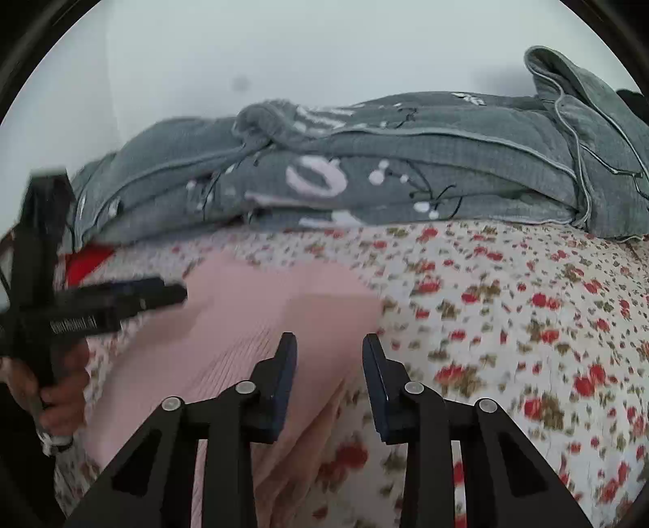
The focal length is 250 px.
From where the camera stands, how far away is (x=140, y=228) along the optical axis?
0.474 metres

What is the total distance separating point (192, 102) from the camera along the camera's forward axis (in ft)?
2.019

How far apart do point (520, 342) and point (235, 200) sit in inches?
17.66

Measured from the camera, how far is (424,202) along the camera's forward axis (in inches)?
13.46

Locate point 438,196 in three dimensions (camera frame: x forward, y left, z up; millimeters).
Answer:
(333, -161, 119)

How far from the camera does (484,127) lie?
27.1 cm

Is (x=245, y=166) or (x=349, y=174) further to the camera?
(x=245, y=166)

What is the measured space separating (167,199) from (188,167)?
82mm

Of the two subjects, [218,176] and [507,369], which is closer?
[507,369]

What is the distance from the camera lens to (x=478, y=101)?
0.409 m

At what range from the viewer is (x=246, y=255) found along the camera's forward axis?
378mm

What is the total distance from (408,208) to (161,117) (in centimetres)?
98.4

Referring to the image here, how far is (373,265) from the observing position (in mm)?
295

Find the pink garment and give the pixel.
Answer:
[260,321]

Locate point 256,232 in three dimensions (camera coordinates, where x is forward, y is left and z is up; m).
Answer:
(0.441, 0.133, 0.082)

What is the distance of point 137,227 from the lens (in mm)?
470

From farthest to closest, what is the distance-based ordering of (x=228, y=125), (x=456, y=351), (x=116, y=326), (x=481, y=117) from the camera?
(x=228, y=125)
(x=481, y=117)
(x=456, y=351)
(x=116, y=326)

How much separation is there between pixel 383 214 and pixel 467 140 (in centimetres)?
17.3
